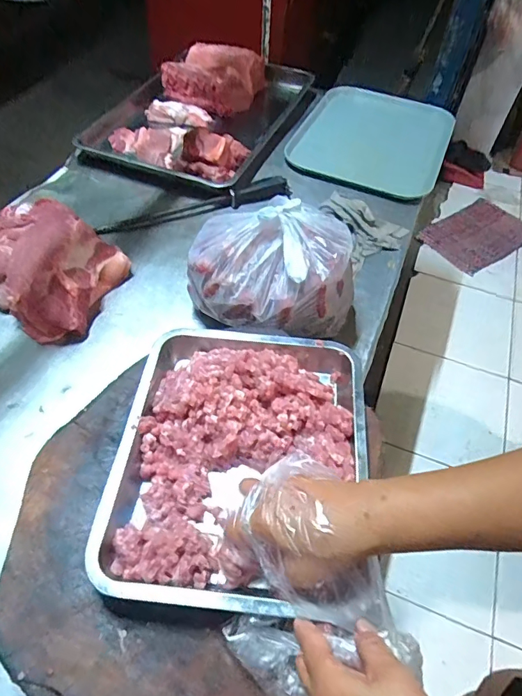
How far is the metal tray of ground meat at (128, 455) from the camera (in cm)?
47.6
